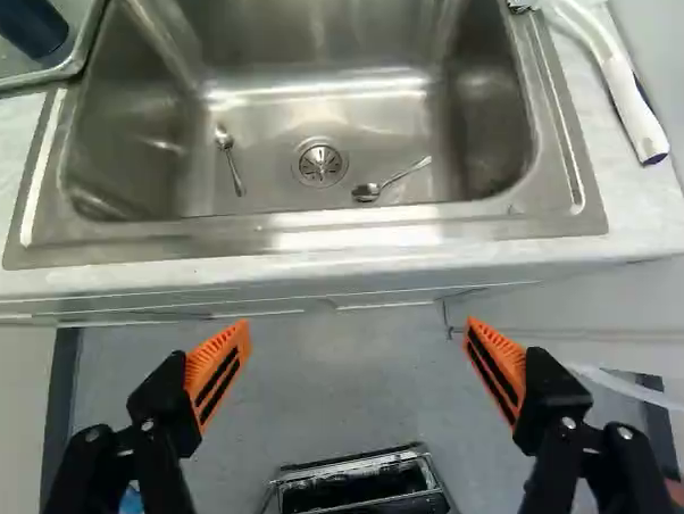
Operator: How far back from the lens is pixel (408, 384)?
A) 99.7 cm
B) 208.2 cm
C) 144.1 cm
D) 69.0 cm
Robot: A
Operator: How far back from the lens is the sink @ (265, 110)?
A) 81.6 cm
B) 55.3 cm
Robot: B
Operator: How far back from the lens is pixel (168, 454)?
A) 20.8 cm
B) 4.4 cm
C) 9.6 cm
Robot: C
